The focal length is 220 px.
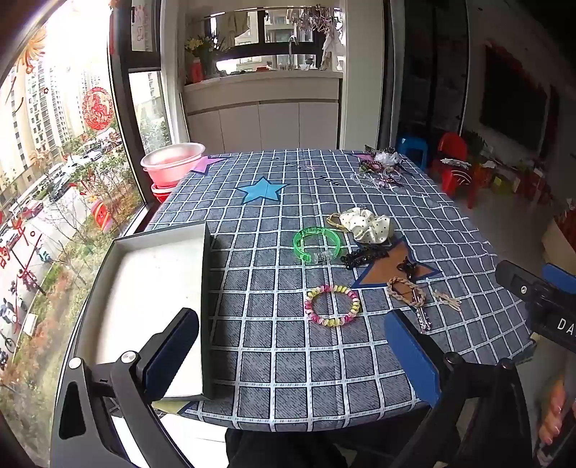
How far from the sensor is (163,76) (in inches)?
39.76

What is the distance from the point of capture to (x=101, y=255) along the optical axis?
818 mm

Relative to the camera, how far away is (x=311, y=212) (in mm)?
434

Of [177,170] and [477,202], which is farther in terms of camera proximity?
[477,202]

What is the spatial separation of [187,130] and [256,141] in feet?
1.75

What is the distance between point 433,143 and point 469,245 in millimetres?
1665

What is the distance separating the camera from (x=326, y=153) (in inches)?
27.23

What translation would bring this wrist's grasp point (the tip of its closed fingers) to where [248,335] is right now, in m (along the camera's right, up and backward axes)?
(-0.051, -0.074, -0.121)

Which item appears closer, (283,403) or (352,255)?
(283,403)

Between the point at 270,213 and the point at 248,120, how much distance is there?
4.280 feet

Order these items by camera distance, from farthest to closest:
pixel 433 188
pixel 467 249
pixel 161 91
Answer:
pixel 161 91 > pixel 433 188 > pixel 467 249

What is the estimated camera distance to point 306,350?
0.778 ft

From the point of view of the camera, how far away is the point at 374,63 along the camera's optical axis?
1012 mm

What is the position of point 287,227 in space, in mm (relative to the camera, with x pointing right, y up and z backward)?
(-5, 35, -403)

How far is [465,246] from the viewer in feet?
1.15

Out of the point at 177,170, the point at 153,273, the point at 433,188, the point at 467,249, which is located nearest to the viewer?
the point at 153,273

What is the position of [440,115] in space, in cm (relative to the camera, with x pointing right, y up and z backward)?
(143.3, 125.2, -148.5)

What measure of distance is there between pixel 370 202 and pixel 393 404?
399mm

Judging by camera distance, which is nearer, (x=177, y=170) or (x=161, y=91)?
(x=177, y=170)

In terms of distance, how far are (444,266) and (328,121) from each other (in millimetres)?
1469

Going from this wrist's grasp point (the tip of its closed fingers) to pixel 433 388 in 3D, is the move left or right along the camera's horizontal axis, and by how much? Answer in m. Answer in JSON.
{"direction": "right", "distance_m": 0.050}

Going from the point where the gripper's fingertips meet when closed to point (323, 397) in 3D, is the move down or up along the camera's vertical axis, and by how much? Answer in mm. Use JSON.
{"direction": "down", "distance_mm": 127}

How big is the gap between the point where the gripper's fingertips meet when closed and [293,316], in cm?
15.2

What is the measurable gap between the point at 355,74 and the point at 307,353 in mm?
1559

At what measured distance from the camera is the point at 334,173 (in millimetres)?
575

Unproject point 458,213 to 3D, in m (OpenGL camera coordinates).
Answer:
(0.411, 0.080, -0.429)

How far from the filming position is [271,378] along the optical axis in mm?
213
